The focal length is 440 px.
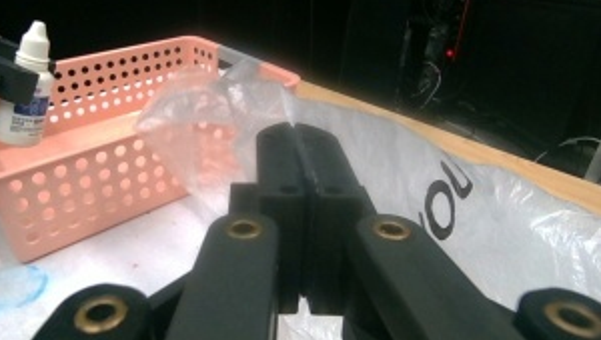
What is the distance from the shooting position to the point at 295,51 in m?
1.47

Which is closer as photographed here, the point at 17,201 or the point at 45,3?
the point at 17,201

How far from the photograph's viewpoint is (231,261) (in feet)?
0.21

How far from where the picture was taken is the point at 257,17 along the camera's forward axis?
1370 millimetres

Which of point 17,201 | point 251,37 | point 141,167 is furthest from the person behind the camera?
point 251,37

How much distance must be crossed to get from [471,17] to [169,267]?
1846 mm

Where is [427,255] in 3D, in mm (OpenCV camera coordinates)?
(20, 13, 70)

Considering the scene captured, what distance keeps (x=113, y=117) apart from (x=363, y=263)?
1.636ft

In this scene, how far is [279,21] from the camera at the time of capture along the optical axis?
4.479 feet

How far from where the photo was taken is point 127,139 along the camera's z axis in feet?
1.02

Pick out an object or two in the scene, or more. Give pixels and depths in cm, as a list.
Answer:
- perforated wall (105,157): 30.5 cm
- bottle (25,123): 26.7 cm

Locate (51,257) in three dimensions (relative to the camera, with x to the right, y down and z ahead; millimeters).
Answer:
(-187, 66, 311)

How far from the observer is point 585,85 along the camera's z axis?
1.48 m

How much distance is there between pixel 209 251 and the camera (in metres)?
0.07

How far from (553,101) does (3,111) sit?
5.626 ft

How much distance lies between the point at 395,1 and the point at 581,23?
1.934 ft

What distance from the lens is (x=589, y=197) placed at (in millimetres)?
442

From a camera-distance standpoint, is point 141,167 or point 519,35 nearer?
point 141,167
